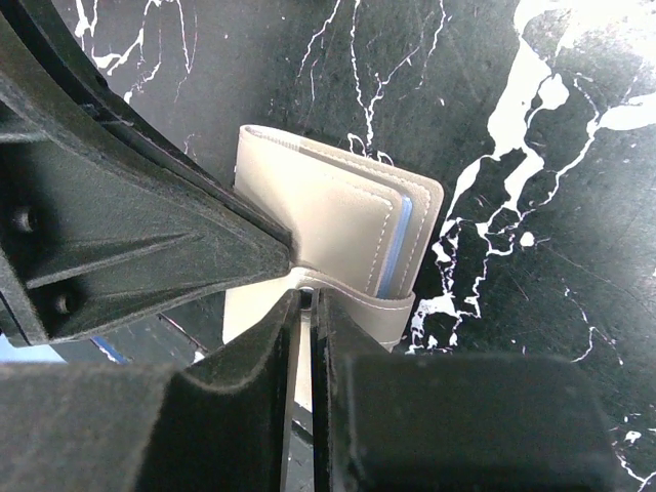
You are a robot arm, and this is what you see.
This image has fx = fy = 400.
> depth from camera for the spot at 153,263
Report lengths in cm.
roughly 12.9 centimeters
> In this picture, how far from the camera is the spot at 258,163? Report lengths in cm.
roughly 14.9 centimeters
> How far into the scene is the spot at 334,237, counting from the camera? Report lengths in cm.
roughly 14.0 centimeters
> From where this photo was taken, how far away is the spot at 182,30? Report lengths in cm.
roughly 16.9 centimeters
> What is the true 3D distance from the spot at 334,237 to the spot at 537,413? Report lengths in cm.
roughly 11.1 centimeters
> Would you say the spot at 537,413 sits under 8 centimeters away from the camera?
yes
